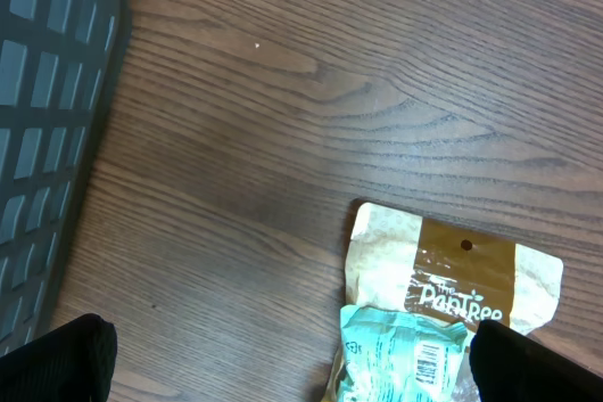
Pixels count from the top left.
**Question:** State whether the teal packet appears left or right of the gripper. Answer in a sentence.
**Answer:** That's right.

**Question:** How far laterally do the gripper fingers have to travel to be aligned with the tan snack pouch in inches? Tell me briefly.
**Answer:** Roughly 3.8 inches right for the tan snack pouch.

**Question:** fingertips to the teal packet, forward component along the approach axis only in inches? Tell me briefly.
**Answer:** Close to 4.0 inches.

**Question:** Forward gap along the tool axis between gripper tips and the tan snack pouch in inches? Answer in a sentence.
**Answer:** It's 5.1 inches.

